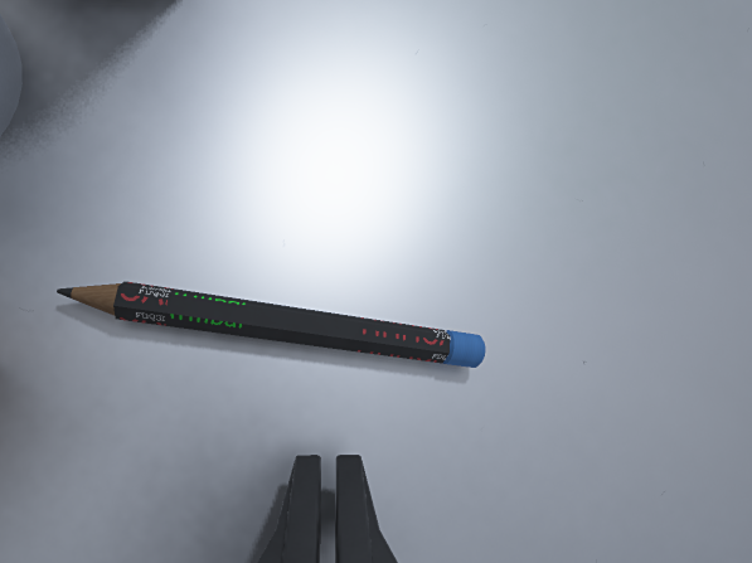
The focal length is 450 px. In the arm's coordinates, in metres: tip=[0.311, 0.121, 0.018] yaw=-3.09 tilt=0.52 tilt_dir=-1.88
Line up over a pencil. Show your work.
Pencil: at (279, 323)
Where the gripper would land: (322, 489)
Error right in the image ≈ -0.015 m
Error up in the image ≈ 0.044 m
Image right, in the arm's axes = (cos(yaw), sin(yaw)) = (cos(-3.09), sin(-3.09)) = (-0.999, -0.052)
Image up, in the arm's axes = (-sin(yaw), cos(yaw)) = (0.052, -0.999)
Move = error right × image right + error up × image up = -0.015 × (-0.999, -0.052) + 0.044 × (0.052, -0.999) = (0.017, -0.043) m
New position = tip + move = (0.311, 0.121) + (0.017, -0.043) = (0.328, 0.078) m
Distance to move = √(0.017² + (-0.043)²) = 0.046 m
Lined up before the move (within 0.02 m)? 0.046 ≥ 0.02, so no
